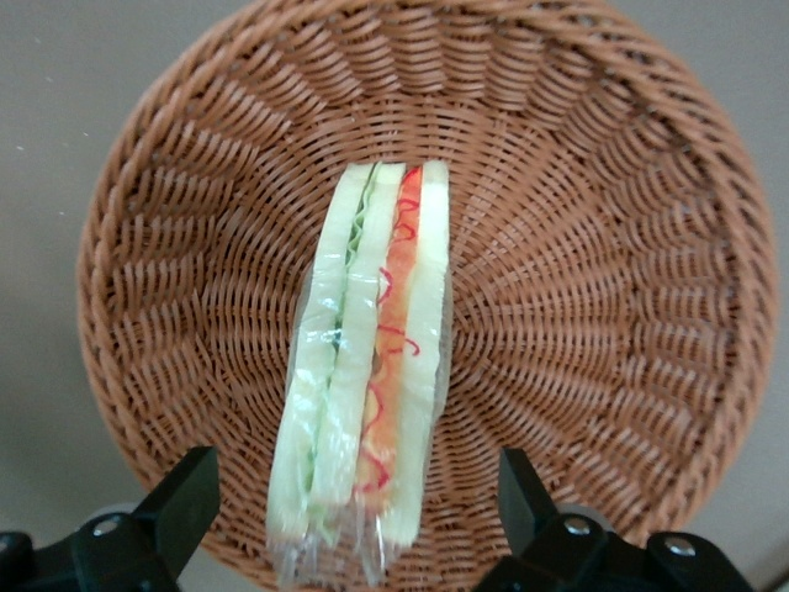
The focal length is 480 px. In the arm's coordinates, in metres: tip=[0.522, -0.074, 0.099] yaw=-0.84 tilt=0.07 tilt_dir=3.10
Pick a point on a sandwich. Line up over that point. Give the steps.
Sandwich: pixel (363, 371)
Spot straight below the gripper: (362, 455)
Offset right in the image ≈ 0.001 m
Offset up in the image ≈ 0.030 m
Image right, in the arm's axes = (cos(yaw), sin(yaw)) = (cos(-0.84), sin(-0.84)) = (0.667, -0.745)
Image up, in the arm's axes = (-sin(yaw), cos(yaw)) = (0.745, 0.667)
Move = offset right × image right + offset up × image up = 0.001 × (0.667, -0.745) + 0.030 × (0.745, 0.667) = (0.023, 0.019) m
New position = tip + move = (0.522, -0.074) + (0.023, 0.019) = (0.545, -0.055) m
Distance to move = √(0.023² + 0.019²) = 0.030 m
Lined up already (within 0.02 m)? 0.030 ≥ 0.02, so no
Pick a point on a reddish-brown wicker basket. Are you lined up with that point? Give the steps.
Reddish-brown wicker basket: pixel (592, 246)
Spot straight below the gripper: (362, 455)
Offset right in the image ≈ 0.103 m
Offset up in the image ≈ 0.062 m
Image right, in the arm's axes = (cos(yaw), sin(yaw)) = (cos(-0.84), sin(-0.84)) = (0.667, -0.745)
Image up, in the arm's axes = (-sin(yaw), cos(yaw)) = (0.745, 0.667)
Move = offset right × image right + offset up × image up = 0.103 × (0.667, -0.745) + 0.062 × (0.745, 0.667) = (0.115, -0.035) m
New position = tip + move = (0.522, -0.074) + (0.115, -0.035) = (0.637, -0.109) m
Distance to move = √(0.115² + (-0.035)²) = 0.120 m
Lined up (within 0.02 m)? 0.120 ≥ 0.02, so no
